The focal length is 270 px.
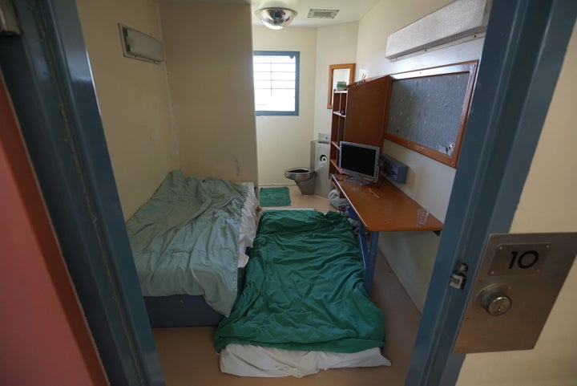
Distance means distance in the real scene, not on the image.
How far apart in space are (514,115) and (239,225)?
2.01m

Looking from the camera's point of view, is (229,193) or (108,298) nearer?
(108,298)

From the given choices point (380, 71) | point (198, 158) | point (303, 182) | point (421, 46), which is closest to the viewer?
point (421, 46)

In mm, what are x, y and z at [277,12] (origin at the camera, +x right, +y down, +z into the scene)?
(-114, -1900, 2824)

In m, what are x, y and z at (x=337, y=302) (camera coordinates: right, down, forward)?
(0.35, 0.77, 1.89)

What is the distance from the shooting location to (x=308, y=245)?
2.54 m

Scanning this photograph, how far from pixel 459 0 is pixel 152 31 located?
2570 mm

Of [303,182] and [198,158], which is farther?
[303,182]

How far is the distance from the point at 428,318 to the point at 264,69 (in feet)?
13.9

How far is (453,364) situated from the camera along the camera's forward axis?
2.24 feet

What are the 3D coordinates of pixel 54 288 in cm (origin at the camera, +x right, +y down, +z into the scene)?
(-47, 19, 54)

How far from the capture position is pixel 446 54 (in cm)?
163

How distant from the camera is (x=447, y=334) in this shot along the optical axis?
656 mm

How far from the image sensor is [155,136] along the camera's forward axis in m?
2.61

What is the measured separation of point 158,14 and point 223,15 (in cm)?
65

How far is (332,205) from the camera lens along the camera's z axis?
382 centimetres

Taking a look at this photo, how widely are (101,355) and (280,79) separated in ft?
13.9

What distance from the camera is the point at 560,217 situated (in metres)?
0.55

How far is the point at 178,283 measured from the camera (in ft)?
5.39

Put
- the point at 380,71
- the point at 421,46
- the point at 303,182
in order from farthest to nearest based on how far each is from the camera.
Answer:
the point at 303,182 > the point at 380,71 > the point at 421,46

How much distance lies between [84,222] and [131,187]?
1822 mm

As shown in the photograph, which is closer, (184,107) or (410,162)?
(410,162)

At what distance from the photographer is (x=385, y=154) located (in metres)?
2.63
